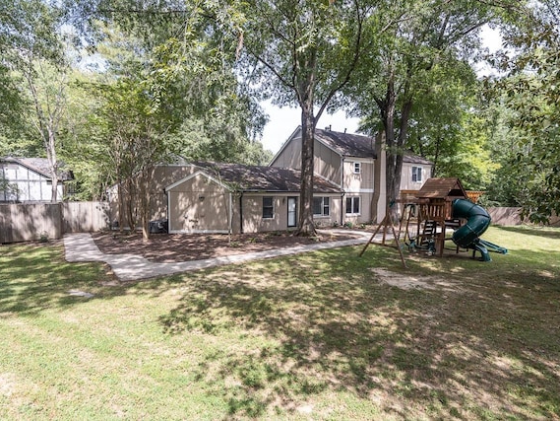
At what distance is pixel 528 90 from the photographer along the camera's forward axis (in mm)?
7320

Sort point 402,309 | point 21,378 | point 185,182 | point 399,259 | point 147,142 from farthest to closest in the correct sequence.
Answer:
1. point 185,182
2. point 147,142
3. point 399,259
4. point 402,309
5. point 21,378

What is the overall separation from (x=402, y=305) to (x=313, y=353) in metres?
3.03

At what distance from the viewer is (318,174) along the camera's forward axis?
24509 mm

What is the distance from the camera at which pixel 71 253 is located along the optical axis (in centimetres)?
1188

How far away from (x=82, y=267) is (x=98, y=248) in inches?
132

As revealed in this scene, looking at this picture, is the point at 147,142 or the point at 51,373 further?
the point at 147,142

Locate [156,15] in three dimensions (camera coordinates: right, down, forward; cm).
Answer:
(-466, -738, 1164)

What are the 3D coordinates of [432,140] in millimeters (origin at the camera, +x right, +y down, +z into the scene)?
(14985, -6865, 30432)

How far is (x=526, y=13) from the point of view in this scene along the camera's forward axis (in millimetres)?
8499

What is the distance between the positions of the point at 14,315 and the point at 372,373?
6449mm

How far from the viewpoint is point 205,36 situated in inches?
511

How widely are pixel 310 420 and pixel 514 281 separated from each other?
28.3 ft

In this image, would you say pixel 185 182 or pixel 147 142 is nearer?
pixel 147 142

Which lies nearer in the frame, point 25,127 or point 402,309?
point 402,309

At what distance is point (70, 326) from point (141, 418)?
3.13 metres

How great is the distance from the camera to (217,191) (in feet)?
59.5

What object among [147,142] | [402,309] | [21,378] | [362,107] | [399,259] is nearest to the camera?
[21,378]

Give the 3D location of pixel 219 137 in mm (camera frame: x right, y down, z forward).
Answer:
(-6041, -7332, 31015)

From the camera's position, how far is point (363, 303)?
6.96 m

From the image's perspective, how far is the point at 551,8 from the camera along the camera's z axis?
41.7 feet

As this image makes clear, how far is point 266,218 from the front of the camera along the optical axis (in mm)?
19306

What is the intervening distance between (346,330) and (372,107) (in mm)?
21393
